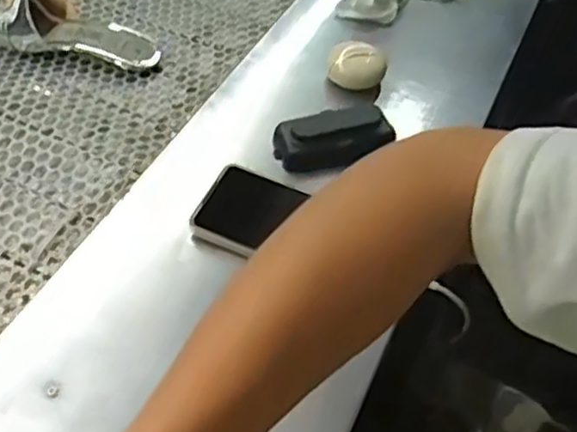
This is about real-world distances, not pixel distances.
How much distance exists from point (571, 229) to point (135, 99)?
48.9cm

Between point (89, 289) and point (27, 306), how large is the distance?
0.168 feet

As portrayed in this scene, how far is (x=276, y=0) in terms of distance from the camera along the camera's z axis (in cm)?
79.8

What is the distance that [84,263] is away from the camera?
20.93 inches

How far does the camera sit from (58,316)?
49.6 cm

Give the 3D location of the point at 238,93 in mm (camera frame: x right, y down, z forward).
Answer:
(-48, -119, 652)

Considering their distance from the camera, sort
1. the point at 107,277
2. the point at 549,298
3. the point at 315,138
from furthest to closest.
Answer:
the point at 315,138 → the point at 107,277 → the point at 549,298

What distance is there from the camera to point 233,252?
525 mm

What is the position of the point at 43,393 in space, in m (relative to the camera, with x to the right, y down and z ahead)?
(-0.164, 0.119, 0.451)

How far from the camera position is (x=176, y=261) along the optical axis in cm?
53.1

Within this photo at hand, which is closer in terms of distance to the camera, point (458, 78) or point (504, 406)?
point (504, 406)

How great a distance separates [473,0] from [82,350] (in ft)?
1.930

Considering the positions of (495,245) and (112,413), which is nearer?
(495,245)

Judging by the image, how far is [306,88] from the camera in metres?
0.667

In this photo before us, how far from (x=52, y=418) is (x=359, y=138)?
1.090ft

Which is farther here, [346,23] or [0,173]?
[346,23]

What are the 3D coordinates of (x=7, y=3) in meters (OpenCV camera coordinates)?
(-0.279, -0.211, 0.666)

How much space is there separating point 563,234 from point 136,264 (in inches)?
13.32

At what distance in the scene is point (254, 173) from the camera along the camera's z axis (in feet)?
1.873

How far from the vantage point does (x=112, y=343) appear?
481 mm

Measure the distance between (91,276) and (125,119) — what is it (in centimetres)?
18.7

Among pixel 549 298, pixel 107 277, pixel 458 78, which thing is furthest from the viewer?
pixel 458 78

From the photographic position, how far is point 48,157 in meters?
0.601
